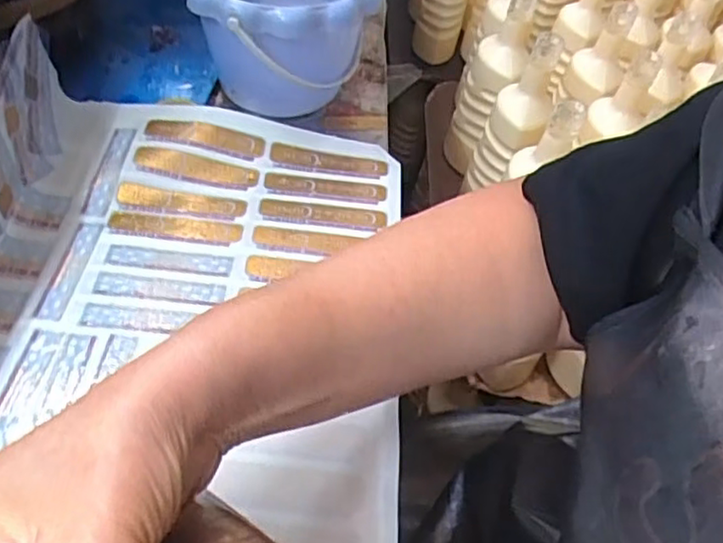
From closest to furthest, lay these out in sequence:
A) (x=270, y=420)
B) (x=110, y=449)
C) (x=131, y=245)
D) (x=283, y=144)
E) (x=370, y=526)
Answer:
(x=110, y=449)
(x=270, y=420)
(x=370, y=526)
(x=131, y=245)
(x=283, y=144)

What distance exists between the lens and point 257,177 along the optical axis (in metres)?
0.498

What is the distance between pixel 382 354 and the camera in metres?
0.293

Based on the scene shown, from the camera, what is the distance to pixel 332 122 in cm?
55.1

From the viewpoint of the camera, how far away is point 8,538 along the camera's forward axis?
20.4 centimetres

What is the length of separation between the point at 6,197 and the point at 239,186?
0.516ft

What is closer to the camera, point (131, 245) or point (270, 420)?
point (270, 420)

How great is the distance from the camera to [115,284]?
417 millimetres

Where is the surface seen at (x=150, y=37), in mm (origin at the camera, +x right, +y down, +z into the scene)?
(-191, -212, 582)

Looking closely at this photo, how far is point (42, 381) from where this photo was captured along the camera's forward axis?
36.9 centimetres

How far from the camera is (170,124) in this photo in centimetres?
49.4

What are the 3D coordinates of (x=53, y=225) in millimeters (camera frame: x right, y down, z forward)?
(-212, -31, 445)

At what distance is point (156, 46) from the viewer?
0.580m

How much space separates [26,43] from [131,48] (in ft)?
0.452

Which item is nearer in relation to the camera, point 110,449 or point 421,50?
point 110,449

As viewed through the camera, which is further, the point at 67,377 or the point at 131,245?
the point at 131,245

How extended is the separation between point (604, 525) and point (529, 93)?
612mm

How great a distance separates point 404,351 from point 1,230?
29.0cm

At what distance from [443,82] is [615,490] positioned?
0.961 metres

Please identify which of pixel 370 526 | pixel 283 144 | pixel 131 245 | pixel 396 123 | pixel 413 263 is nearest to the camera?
pixel 413 263

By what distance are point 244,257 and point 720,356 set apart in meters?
0.304

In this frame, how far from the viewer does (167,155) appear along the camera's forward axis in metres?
0.483

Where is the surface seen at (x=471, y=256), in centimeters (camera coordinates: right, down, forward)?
(5.0, -0.7, 30.5)
